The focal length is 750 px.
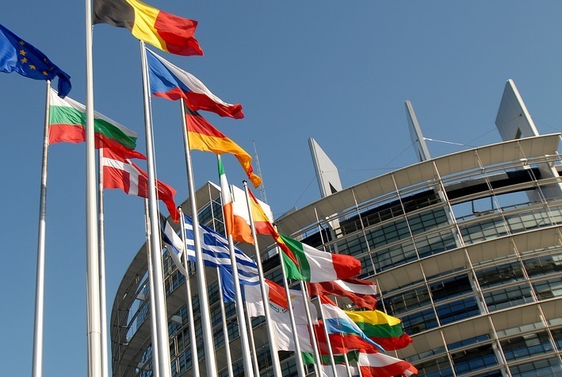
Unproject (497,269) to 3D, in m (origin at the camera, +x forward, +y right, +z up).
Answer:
(47.86, 13.80, -5.17)

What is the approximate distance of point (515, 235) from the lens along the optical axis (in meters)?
47.1

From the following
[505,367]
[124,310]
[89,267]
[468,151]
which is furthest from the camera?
[124,310]

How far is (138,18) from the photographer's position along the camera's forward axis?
18.3 m

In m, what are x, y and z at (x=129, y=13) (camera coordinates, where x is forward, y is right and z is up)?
(18.21, -3.69, 4.26)

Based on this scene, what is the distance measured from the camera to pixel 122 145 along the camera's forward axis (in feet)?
63.0

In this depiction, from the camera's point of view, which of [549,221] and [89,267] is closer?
[89,267]

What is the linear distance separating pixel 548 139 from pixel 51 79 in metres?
41.8

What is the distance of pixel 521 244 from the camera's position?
156 ft

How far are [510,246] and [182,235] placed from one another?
30.8 m

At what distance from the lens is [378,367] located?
108 feet

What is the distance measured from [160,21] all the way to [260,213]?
8.70m

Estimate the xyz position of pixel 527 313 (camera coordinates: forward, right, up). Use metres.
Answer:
(45.03, 14.80, -7.49)

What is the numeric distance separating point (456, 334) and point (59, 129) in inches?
1329

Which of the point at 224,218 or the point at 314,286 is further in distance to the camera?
the point at 314,286

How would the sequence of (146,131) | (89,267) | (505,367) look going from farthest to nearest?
1. (505,367)
2. (146,131)
3. (89,267)

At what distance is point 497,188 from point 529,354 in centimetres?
1236

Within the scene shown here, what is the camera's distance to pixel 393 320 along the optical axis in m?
33.4

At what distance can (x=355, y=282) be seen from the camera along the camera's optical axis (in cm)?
3149

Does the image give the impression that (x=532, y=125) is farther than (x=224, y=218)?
Yes

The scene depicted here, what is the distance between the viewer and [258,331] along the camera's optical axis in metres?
48.4

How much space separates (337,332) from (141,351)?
33.9 m

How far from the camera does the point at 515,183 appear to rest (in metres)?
52.9
